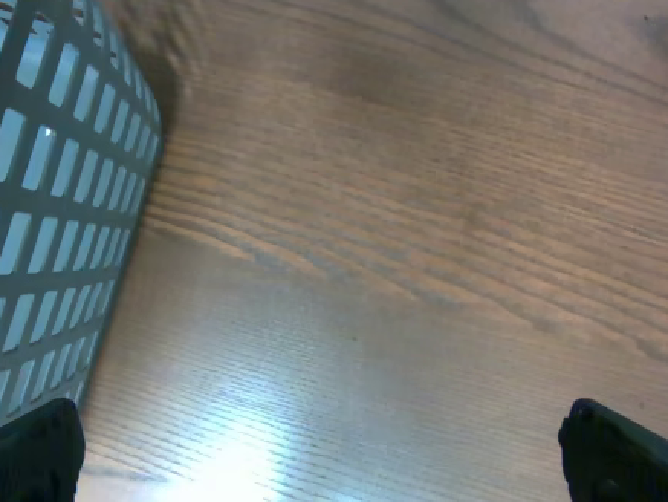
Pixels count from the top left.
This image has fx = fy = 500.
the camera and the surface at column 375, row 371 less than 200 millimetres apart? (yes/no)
no
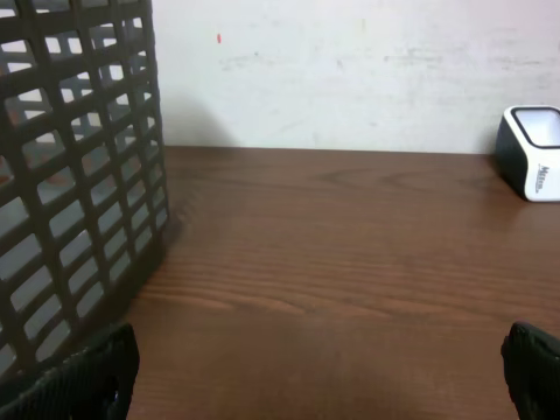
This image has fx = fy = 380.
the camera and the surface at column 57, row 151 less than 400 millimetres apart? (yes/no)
yes
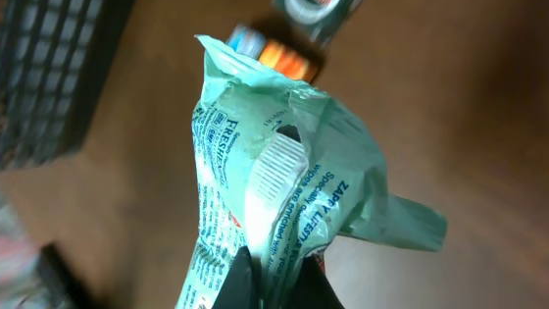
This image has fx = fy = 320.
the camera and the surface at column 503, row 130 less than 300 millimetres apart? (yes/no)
yes
